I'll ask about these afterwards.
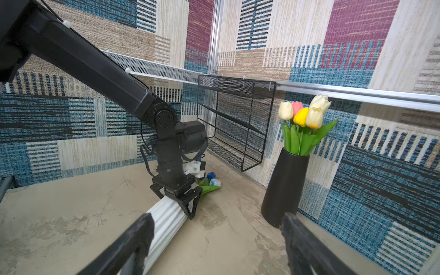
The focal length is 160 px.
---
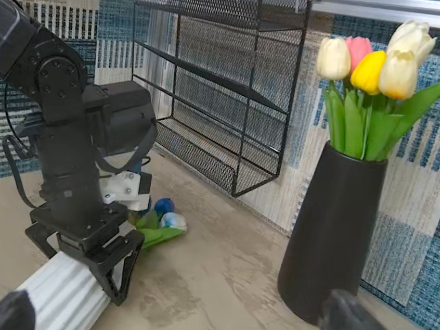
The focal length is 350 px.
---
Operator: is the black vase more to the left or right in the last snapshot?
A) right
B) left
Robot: A
